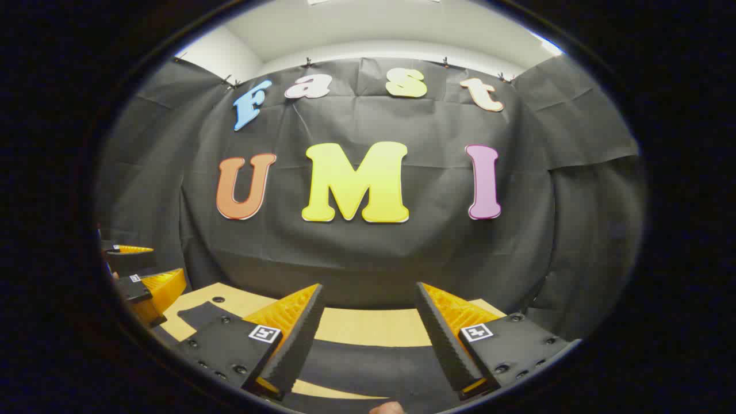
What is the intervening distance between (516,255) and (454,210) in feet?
1.453

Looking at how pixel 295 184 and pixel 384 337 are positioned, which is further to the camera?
pixel 295 184

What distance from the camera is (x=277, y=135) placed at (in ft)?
2.281

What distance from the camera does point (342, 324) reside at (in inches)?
19.28

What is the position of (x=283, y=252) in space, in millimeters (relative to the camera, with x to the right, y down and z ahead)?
(-343, 188, 667)

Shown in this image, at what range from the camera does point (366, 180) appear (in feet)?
2.294

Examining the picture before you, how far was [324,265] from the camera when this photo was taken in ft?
2.183

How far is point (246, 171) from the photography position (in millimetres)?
653

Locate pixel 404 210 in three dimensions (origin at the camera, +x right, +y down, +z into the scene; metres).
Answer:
(0.135, -0.005, 0.690)

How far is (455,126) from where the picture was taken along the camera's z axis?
743mm

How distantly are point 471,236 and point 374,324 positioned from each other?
0.538m

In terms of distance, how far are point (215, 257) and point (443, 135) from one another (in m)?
1.221

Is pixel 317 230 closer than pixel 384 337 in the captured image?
No

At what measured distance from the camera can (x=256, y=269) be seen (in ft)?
2.067

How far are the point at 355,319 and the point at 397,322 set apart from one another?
0.145 meters

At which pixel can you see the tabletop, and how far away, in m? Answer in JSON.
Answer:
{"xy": [368, 325], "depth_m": 0.488}

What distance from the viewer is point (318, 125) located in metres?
0.717
